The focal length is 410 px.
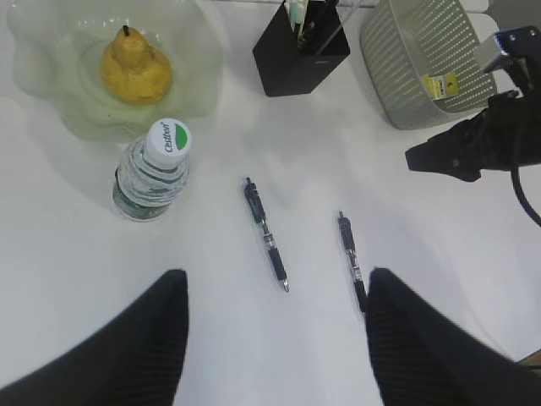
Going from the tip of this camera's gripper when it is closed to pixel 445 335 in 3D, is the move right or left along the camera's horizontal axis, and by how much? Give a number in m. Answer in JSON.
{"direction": "right", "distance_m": 0.032}

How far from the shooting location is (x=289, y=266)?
514 mm

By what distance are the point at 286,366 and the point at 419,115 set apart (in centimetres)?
38.5

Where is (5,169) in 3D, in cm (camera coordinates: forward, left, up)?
(41.8, 26.5, 1.9)

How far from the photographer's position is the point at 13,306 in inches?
15.32

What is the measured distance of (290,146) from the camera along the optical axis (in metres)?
0.564

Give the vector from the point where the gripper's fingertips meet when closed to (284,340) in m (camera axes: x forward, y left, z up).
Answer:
(0.365, -0.013, -0.145)

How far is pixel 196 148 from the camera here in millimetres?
507

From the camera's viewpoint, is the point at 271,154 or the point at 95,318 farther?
the point at 271,154

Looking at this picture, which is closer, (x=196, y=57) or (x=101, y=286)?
(x=101, y=286)

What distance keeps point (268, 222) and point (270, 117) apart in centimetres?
14.6

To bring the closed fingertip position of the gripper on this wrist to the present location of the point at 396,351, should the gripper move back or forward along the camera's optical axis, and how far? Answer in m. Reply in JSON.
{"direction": "back", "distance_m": 0.023}

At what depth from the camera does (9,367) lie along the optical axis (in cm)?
37.5

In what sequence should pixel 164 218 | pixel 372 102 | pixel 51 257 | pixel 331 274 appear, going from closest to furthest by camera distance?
pixel 51 257 < pixel 164 218 < pixel 331 274 < pixel 372 102

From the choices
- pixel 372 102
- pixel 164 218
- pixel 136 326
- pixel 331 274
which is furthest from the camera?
pixel 372 102

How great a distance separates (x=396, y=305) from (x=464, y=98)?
0.660 m

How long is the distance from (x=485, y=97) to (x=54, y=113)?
0.595m

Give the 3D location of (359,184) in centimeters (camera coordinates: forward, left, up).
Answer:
(59.4, -12.6, 0.6)

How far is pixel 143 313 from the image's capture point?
9.1 cm

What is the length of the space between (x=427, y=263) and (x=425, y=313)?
0.552m

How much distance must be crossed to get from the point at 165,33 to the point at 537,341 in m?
0.705

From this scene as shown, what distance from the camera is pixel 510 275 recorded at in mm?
665

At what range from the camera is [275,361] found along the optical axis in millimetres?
475

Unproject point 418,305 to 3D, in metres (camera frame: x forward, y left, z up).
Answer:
(0.096, -0.034, -0.027)

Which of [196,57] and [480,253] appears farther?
[480,253]

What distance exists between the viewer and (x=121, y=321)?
0.288 feet

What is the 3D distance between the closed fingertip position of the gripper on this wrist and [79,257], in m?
0.362
